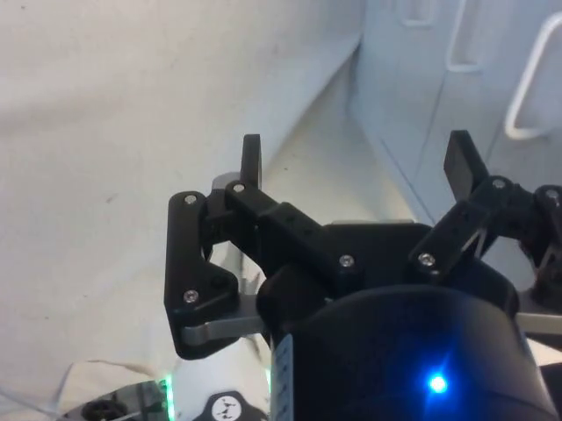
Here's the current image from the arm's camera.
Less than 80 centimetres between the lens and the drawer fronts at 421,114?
yes
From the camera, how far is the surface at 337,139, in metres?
approx. 0.611 metres
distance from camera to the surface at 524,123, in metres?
approx. 0.286 metres
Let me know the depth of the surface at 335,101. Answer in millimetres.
approx. 577 millimetres
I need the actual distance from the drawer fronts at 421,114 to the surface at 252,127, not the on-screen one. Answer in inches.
approx. 8.2 inches
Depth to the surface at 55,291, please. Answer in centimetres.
approx. 67.5 centimetres
